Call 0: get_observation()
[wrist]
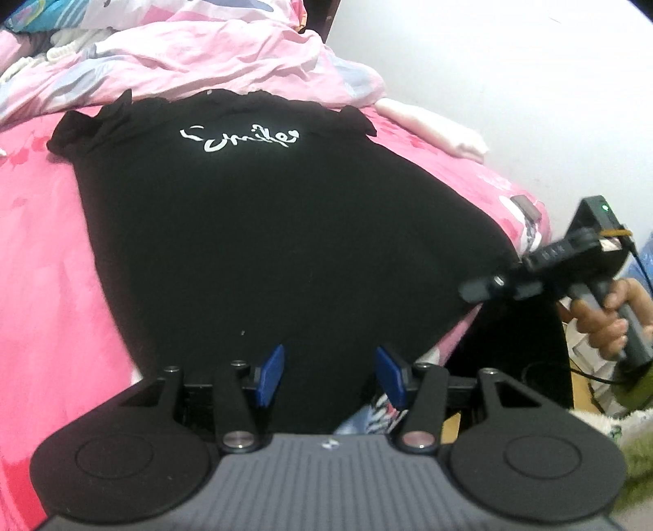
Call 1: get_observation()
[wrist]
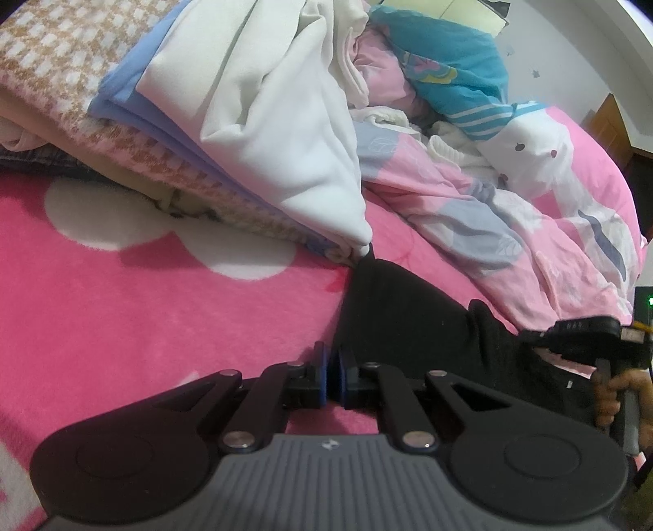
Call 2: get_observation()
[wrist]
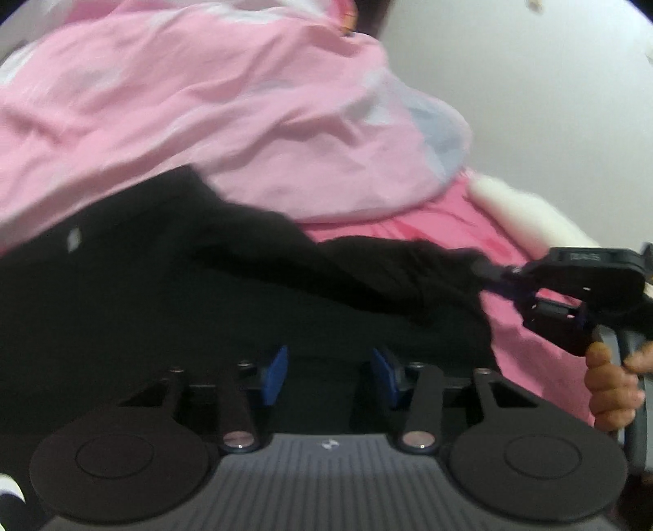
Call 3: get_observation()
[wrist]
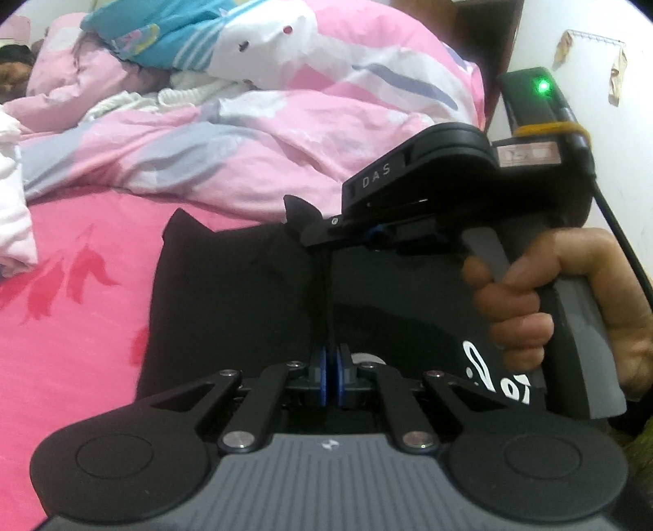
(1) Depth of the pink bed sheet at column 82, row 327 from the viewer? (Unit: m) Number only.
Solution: 0.163
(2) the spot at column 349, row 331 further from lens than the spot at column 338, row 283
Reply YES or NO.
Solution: NO
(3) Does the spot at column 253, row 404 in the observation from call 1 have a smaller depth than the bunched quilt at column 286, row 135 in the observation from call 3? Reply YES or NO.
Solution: YES
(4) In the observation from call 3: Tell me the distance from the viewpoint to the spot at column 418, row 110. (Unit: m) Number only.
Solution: 0.567
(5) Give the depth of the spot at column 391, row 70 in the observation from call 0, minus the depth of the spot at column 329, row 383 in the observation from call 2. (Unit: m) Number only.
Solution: 1.426
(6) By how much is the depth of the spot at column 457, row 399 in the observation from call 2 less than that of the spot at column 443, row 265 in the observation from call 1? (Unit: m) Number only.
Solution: 0.290
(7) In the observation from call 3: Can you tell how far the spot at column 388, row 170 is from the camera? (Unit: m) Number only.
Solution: 0.136
